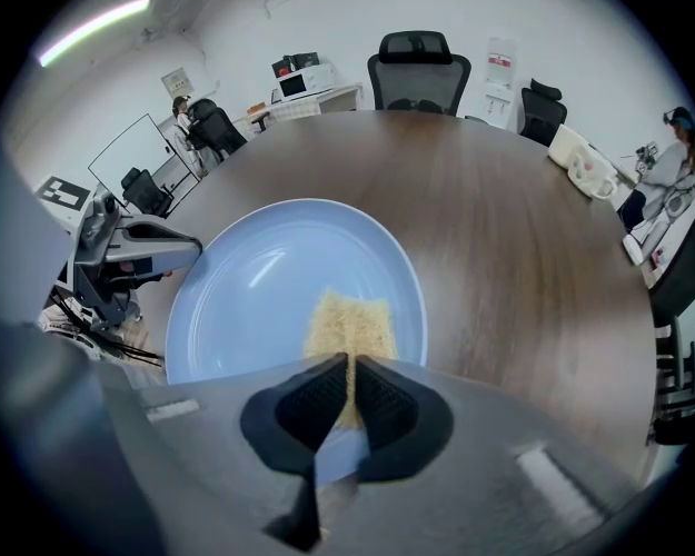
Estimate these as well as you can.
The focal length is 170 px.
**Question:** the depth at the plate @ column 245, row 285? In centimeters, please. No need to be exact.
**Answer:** 17 centimeters

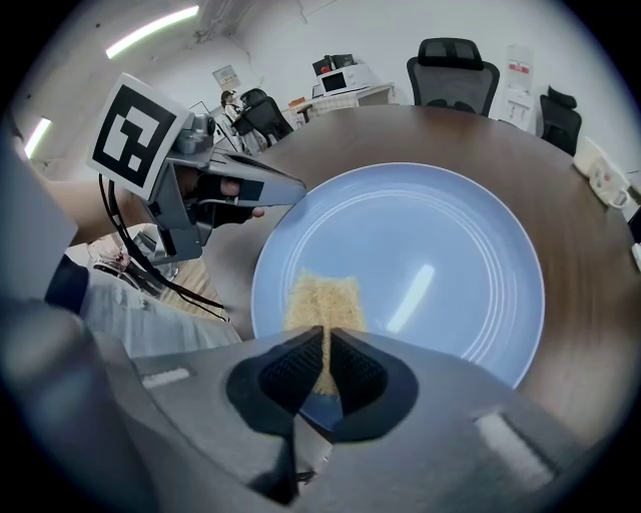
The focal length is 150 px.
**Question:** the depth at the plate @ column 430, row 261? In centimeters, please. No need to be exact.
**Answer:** 12 centimeters

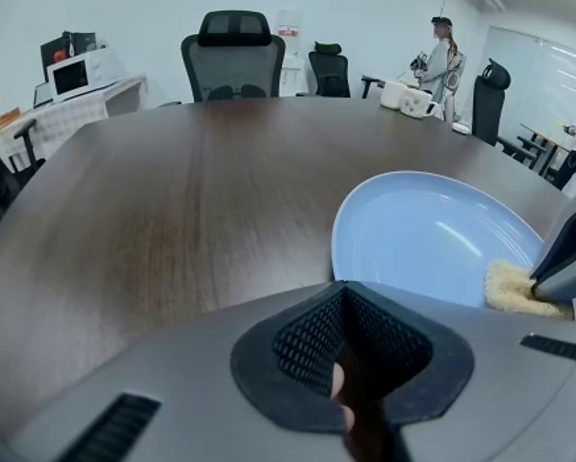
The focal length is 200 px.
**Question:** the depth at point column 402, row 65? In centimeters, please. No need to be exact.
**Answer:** 216 centimeters

